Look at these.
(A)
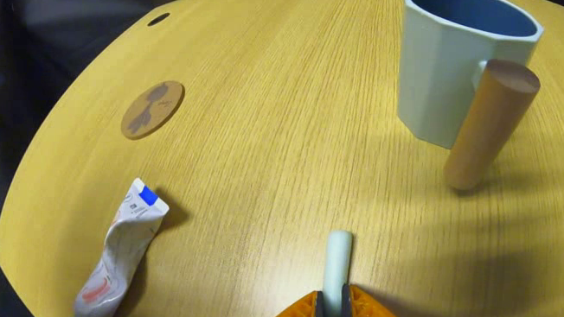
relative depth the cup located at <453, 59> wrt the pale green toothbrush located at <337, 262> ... -3.3 cm.
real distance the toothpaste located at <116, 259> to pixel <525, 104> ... 25.6 cm.
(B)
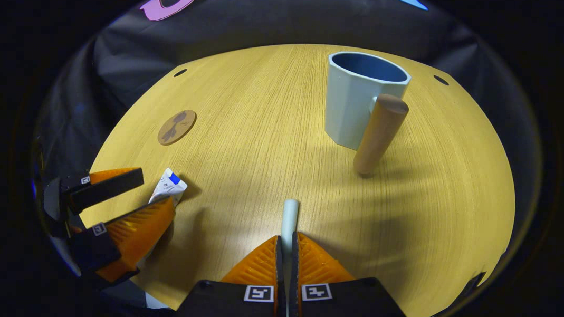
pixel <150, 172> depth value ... 20.9 cm.
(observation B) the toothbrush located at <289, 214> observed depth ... 14.5 cm.
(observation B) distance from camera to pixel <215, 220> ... 15.8 cm.
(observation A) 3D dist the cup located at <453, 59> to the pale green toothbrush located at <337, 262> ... 13.5 cm.
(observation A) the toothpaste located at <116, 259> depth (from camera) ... 16.8 cm.
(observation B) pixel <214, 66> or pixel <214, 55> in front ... Pixel <214, 66>.
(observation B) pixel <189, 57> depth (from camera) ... 47.0 cm.
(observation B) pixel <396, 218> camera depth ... 13.0 cm.
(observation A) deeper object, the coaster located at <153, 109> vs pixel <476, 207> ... The coaster located at <153, 109>.
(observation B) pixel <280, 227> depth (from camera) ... 14.7 cm.
